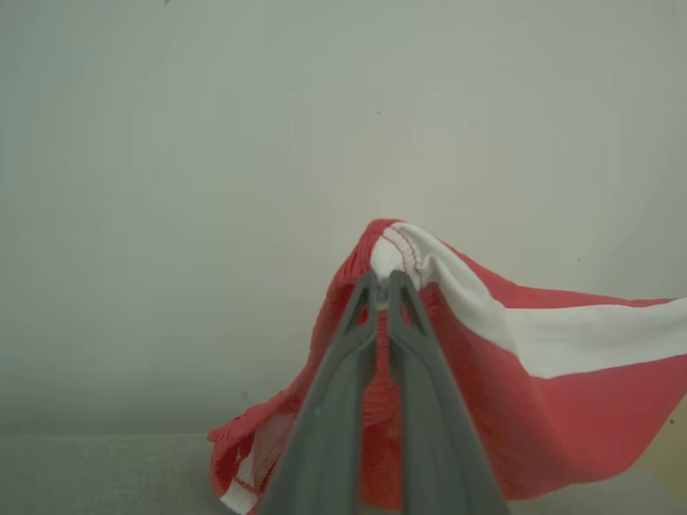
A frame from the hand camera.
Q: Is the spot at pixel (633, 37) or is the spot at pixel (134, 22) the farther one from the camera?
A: spot at pixel (633, 37)
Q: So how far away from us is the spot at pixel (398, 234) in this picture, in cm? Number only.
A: 11.7
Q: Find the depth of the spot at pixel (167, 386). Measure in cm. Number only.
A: 36.1
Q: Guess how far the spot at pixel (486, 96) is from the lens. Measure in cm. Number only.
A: 33.7
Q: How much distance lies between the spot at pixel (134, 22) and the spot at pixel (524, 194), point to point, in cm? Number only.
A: 40.3
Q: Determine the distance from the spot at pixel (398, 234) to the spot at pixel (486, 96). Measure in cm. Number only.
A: 29.5
